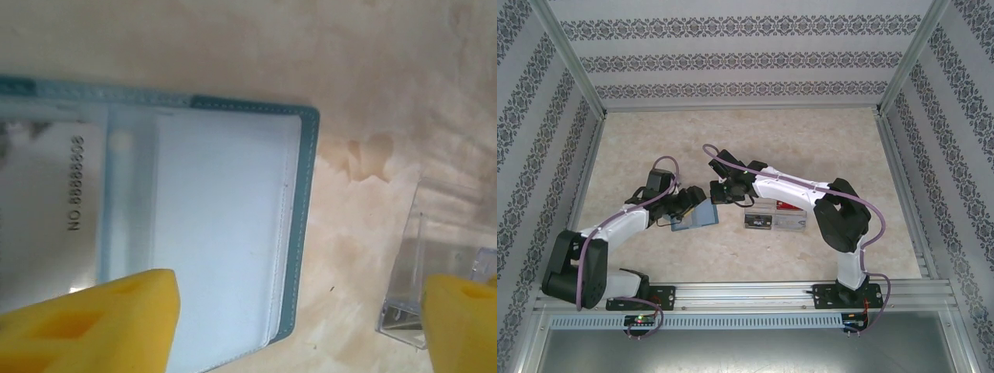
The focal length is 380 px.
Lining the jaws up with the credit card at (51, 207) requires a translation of 6.5 centimeters left and 1.6 centimeters up.
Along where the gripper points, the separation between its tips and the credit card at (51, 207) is 1.1 centimeters.
